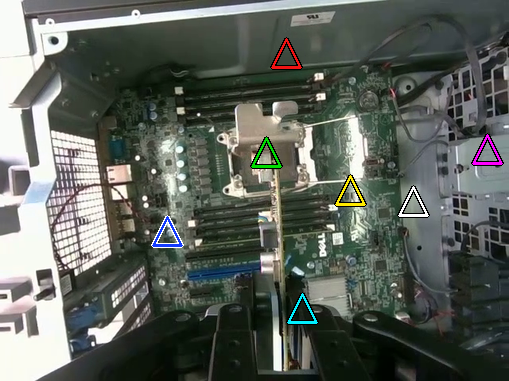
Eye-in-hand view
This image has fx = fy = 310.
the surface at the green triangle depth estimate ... 14.1 centimeters
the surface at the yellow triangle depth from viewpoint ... 34.2 centimeters
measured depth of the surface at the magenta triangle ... 26.3 centimeters
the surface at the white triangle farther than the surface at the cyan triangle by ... 24.5 centimeters
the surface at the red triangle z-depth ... 28.8 centimeters
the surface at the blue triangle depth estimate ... 33.1 centimeters
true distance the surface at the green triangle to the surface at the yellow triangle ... 22.5 centimeters
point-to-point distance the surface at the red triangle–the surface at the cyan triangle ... 24.6 centimeters
